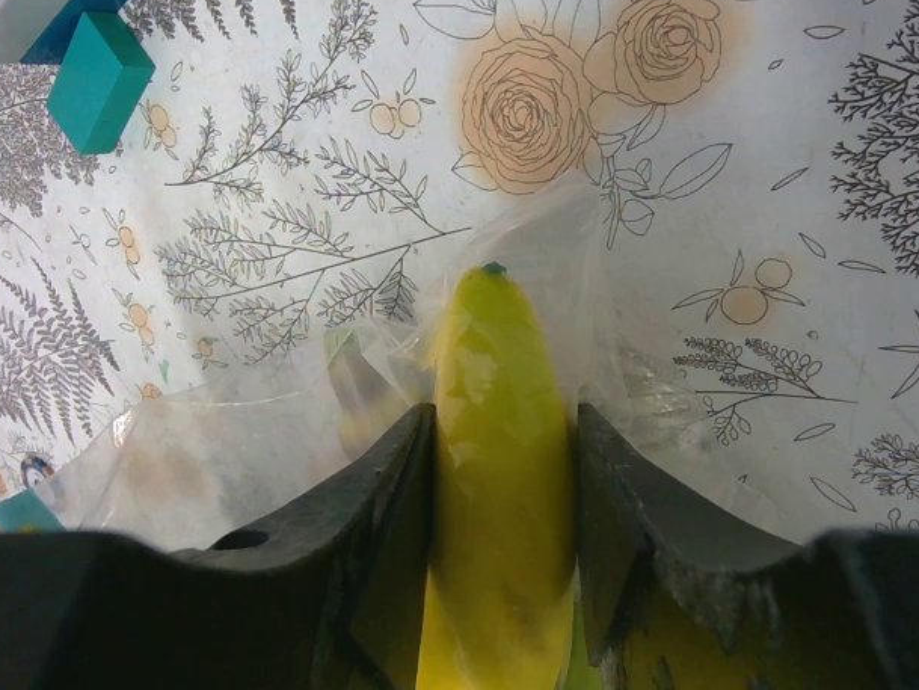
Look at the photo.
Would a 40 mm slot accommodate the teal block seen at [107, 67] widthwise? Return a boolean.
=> True
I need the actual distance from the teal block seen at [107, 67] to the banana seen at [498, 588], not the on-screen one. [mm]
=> 226 mm
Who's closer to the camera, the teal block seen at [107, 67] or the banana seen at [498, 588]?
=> The banana
